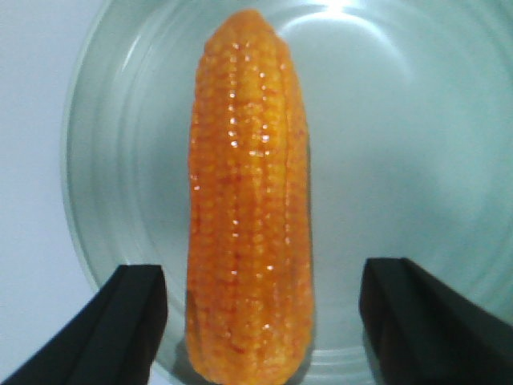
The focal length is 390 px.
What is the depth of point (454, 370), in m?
0.072
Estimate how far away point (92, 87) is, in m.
0.165
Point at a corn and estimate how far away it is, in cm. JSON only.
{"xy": [250, 297], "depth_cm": 12.3}
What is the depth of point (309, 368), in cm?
15.7
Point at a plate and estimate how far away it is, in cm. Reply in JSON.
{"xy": [406, 80], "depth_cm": 15.1}
